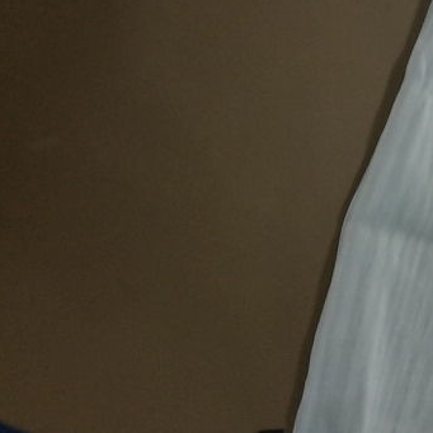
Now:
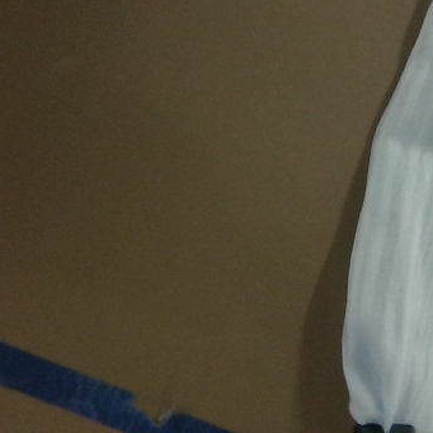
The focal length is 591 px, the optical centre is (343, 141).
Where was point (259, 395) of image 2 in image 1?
out of view
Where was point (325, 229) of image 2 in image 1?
[300, 309]
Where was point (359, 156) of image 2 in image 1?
[333, 239]
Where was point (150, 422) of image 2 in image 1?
out of view
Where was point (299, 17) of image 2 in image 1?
[275, 108]
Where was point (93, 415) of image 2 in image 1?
out of view
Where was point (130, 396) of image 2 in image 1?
out of view
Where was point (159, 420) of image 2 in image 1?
out of view
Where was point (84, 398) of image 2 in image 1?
out of view
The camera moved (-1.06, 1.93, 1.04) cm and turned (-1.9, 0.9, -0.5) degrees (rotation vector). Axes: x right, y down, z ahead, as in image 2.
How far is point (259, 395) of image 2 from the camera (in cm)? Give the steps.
In image 1: out of view, so can't triangulate
Depth ≈ 16.0 cm
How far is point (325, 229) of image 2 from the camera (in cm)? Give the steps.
In image 1: (300, 309)
Lens distortion: small
Without the rotation = (300, 309) rotated by (1.9, -0.9, 0.5) degrees = (290, 288)
Parallax in y = 288 - 229 = 59 px
Pixels from centre = 288 - 141 = 147 px
Depth = (focal length * move down - pixels from centre * move ahead) / parallax = (591 * 1.93 - 147 * 1.04) / 59 = (1140.63 - 152.88) / 59 = 987.75 / 59 = 16.7 cm
